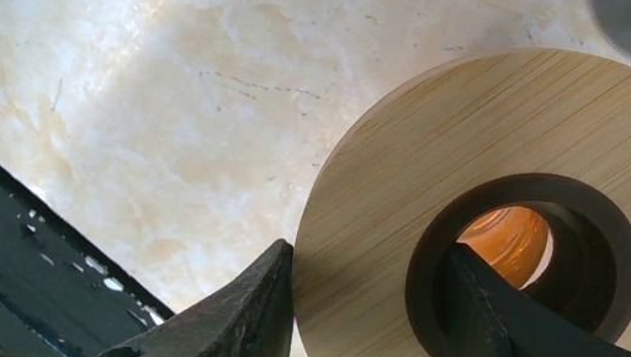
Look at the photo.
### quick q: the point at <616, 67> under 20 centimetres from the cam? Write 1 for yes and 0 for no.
1

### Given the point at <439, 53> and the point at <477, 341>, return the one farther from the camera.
point at <439, 53>

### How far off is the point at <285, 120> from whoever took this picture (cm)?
30.2

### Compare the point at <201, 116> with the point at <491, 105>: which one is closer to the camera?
point at <491, 105>

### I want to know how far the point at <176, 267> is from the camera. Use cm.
33.7

